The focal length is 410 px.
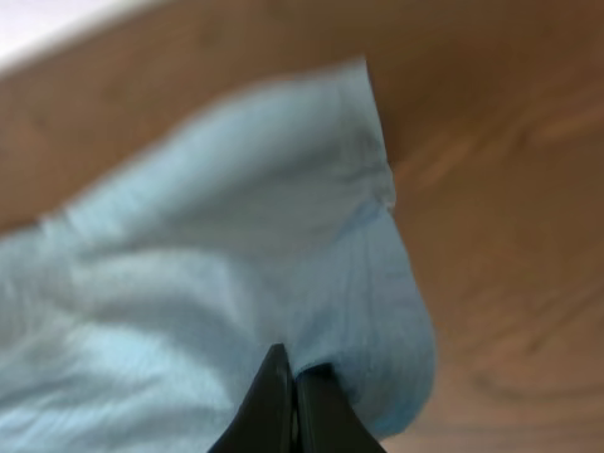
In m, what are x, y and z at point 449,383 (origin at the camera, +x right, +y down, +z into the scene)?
(0.135, 0.144, 0.377)

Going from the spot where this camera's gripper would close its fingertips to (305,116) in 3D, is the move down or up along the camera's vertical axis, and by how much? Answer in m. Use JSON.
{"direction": "up", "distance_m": 0.151}

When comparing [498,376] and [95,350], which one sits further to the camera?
[95,350]

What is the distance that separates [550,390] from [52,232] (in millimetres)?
543

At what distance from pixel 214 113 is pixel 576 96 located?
0.371 meters

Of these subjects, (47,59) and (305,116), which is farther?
(47,59)

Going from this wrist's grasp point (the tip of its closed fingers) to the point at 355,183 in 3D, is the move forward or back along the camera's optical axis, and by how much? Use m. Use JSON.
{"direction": "forward", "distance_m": 0.318}

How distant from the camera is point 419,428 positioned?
0.376 metres

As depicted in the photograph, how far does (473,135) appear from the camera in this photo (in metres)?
0.408

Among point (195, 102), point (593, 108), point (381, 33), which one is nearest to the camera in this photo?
point (593, 108)

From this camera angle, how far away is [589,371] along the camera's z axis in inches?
14.09

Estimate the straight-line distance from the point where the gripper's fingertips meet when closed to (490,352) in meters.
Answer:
0.339

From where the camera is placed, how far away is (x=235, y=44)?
18.81 inches

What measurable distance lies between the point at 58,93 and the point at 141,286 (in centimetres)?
30.1

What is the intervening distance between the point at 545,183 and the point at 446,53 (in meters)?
0.165

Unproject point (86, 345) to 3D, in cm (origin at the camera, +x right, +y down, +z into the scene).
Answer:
(-22.3, 12.3, 41.3)

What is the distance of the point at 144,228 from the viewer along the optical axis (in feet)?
1.416

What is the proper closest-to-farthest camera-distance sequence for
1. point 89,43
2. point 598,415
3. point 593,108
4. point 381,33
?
point 598,415
point 593,108
point 381,33
point 89,43

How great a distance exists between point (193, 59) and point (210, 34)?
37 millimetres

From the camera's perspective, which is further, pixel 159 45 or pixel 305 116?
pixel 159 45

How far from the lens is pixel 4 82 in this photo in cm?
54.1

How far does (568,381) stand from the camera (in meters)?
0.360

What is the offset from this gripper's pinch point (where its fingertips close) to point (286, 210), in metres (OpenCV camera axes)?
(-0.013, -0.050, 0.308)

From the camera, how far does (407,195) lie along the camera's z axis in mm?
412

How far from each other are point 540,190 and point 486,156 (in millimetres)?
58

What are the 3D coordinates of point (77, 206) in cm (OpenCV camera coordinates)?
(-26.9, -2.3, 47.9)

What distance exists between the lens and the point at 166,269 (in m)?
0.406
